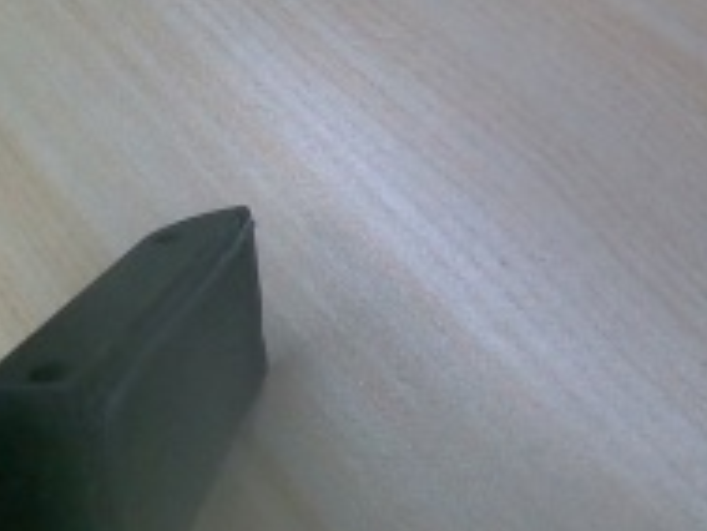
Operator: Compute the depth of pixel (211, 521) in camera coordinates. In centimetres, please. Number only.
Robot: 10.5
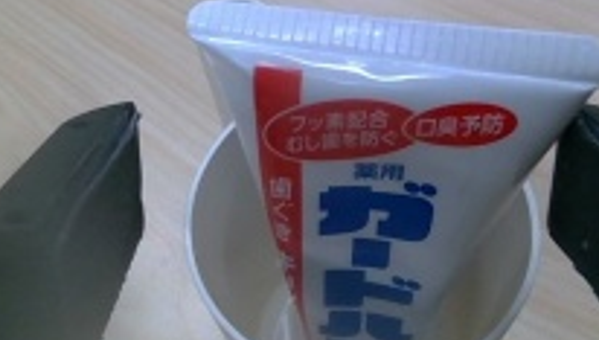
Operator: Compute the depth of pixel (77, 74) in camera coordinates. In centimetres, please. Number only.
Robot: 30.7
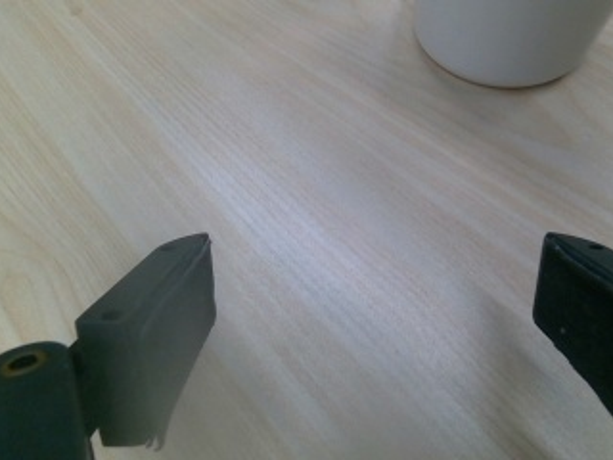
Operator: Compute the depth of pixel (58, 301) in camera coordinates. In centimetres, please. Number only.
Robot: 13.3
